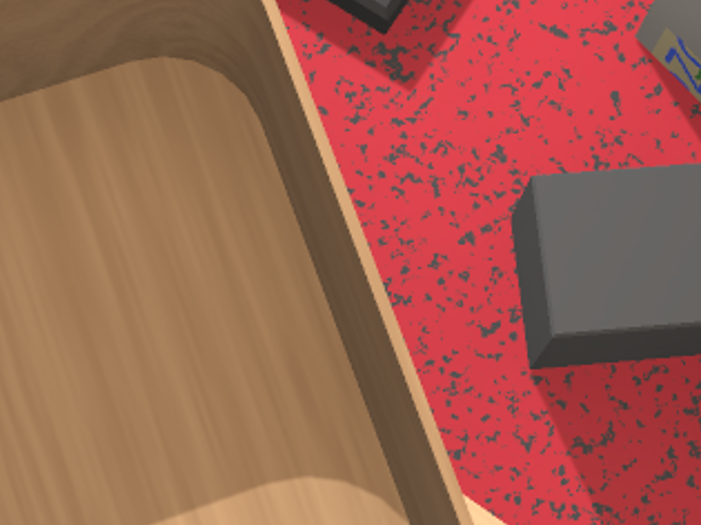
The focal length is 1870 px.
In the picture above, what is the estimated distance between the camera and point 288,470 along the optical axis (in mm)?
454

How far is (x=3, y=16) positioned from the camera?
428 millimetres

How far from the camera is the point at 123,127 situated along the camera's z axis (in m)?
0.474

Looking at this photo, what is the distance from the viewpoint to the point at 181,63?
48.0 centimetres

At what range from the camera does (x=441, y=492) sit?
0.388m

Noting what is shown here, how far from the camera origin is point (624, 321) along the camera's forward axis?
434 mm

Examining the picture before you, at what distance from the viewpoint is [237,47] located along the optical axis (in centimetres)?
45.3
